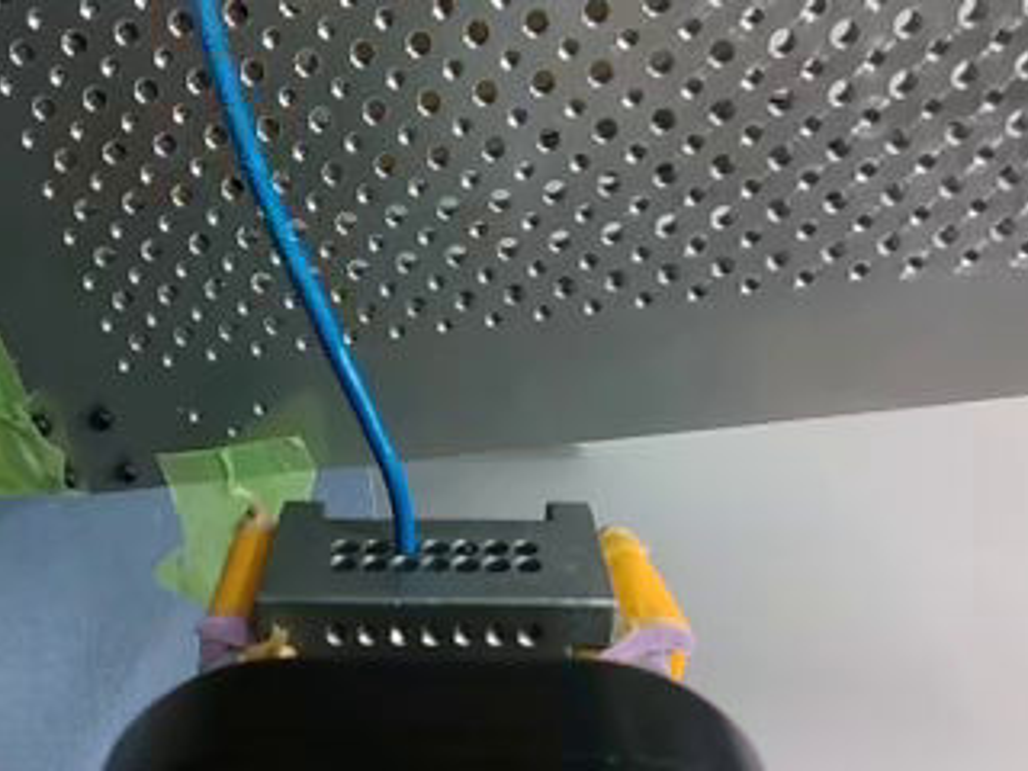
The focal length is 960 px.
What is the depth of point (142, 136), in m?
0.36
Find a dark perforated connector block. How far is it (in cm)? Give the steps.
Pixel: (438, 605)
Endpoints: (261, 581), (608, 581)
Size in pixels = 608 - 261 = 347 px
Real size ≈ 4.0 cm
Distance = focal length * real size / size in pixels = 960 * 4.0 / 347 = 11.1 cm
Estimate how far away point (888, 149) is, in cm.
34.5
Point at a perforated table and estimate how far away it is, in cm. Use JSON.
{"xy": [705, 194], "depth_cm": 35.9}
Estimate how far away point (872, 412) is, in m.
0.42
